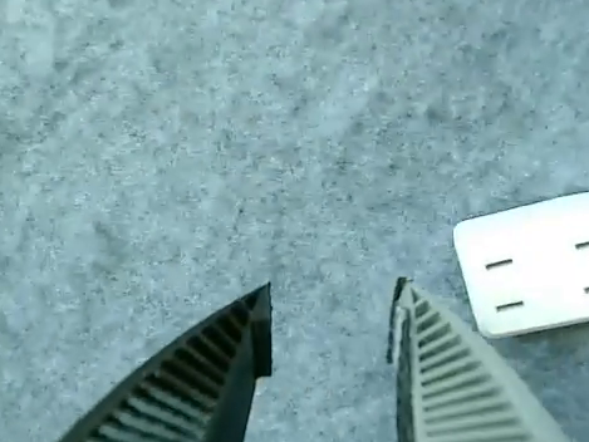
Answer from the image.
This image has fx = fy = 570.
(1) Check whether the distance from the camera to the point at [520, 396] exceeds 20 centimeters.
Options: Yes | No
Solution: No
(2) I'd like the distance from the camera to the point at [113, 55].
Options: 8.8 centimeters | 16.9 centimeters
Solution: 16.9 centimeters
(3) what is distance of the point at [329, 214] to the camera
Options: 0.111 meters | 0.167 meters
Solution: 0.167 meters
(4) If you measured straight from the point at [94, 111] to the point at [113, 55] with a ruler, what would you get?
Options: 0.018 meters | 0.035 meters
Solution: 0.018 meters
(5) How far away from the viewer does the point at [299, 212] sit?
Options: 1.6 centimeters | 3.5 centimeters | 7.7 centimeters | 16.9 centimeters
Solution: 16.9 centimeters
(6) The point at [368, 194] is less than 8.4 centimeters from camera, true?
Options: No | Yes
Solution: No
